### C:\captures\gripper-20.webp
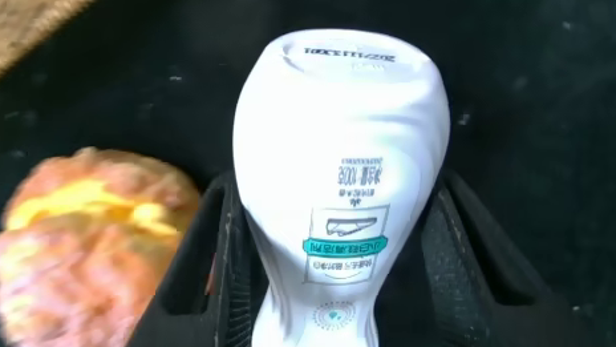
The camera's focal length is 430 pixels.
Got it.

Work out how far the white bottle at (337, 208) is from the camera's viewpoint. 9.4 centimetres or so.
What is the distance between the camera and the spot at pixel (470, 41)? Around 15.2 centimetres.
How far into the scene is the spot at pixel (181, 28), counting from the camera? Looks like 16.0 centimetres.
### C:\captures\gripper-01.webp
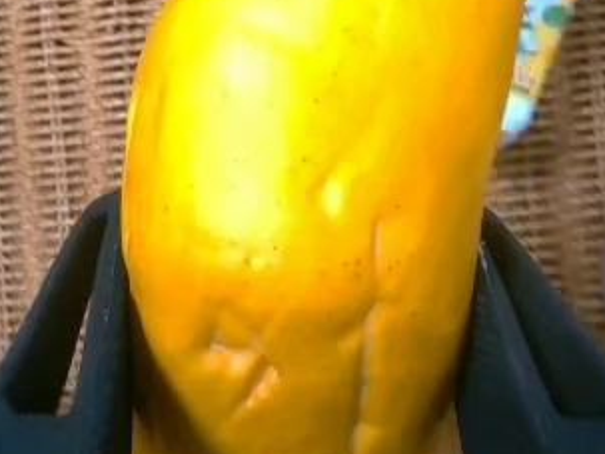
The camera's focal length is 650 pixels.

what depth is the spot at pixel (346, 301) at Around 9.1 centimetres.
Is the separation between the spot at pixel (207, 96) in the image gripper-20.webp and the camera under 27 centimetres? yes
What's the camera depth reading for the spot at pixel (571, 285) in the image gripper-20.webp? I'd say 16.1 centimetres.
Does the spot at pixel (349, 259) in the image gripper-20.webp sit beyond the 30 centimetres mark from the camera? no
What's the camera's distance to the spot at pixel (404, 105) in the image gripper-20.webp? I'd estimate 9.0 centimetres.
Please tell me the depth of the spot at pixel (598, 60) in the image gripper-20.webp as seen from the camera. It's about 15.0 centimetres away.
